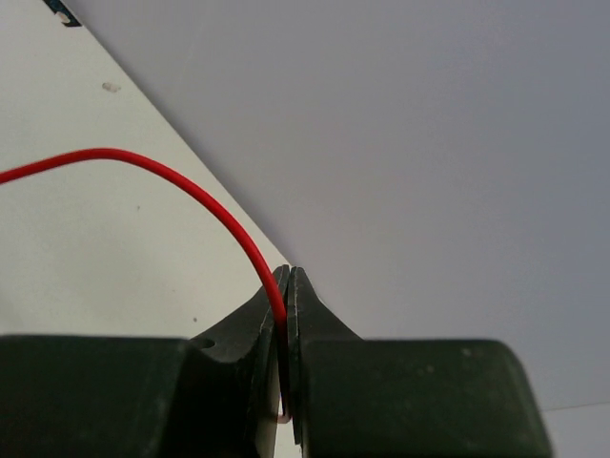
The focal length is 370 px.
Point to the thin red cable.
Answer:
(172, 176)

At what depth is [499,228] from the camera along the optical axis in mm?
485

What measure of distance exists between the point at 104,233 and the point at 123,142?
0.612 ft

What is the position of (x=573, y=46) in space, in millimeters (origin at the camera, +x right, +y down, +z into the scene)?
(266, -187, 366)

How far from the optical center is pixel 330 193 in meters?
0.609

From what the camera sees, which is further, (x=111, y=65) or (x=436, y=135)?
(x=111, y=65)

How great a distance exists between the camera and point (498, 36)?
1.299ft

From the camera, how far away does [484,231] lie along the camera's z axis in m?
0.497

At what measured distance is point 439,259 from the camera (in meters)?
0.553

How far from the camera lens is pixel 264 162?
2.159 feet

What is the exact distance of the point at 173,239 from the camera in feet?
2.027

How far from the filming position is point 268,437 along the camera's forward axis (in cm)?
7.3

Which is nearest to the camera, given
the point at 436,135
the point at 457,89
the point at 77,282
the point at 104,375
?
the point at 104,375

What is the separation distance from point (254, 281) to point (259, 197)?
0.157 metres

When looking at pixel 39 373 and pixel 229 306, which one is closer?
pixel 39 373

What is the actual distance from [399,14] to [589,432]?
0.591 m

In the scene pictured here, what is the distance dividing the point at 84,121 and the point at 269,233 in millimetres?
375

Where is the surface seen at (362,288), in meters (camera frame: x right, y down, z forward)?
(0.101, 0.095, 0.662)
